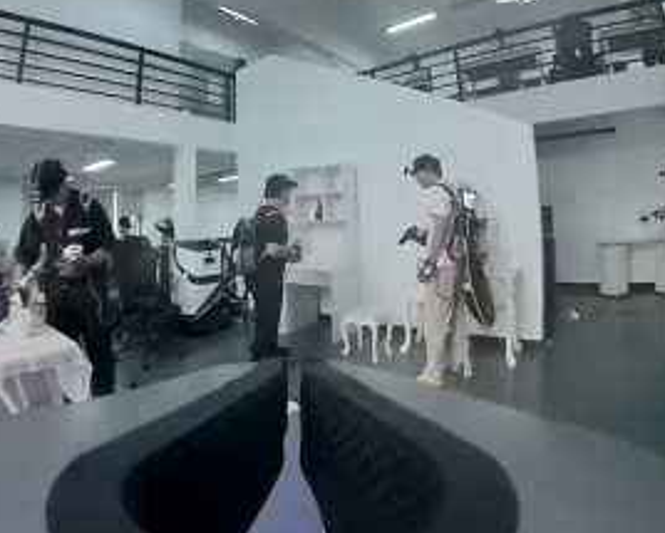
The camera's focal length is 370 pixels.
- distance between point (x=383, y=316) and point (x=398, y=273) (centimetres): 56
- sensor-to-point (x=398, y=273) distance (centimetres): 400
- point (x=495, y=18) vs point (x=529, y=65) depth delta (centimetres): 216
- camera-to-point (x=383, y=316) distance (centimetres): 366
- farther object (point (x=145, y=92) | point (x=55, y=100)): point (x=145, y=92)
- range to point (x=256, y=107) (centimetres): 468
